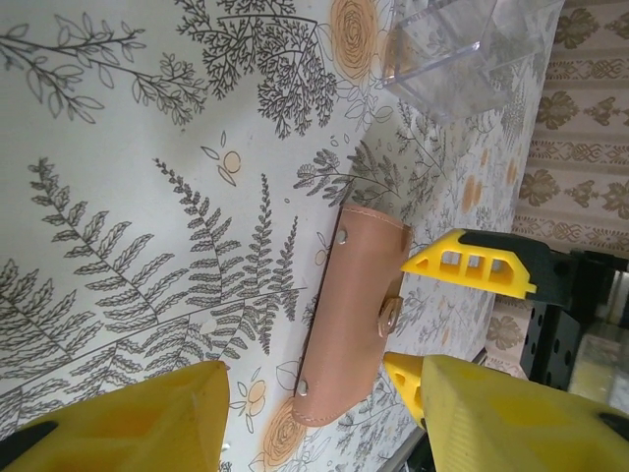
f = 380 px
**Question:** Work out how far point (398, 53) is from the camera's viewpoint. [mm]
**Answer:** 204

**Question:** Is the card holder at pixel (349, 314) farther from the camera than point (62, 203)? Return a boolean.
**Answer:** true

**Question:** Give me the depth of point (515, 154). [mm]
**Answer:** 563

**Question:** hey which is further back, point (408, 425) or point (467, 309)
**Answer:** point (467, 309)

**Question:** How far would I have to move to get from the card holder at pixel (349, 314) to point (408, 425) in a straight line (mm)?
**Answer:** 270

